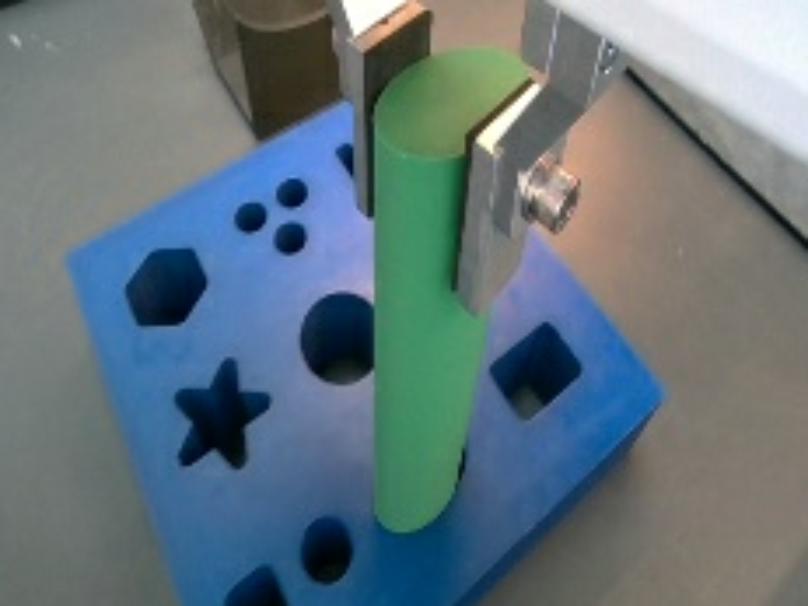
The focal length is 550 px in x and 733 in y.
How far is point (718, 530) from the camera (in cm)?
29.7
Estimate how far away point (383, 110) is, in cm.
13.0
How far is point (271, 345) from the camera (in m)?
0.28
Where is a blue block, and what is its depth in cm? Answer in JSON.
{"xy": [253, 464], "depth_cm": 25.2}
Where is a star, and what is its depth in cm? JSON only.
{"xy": [222, 411], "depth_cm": 28.5}
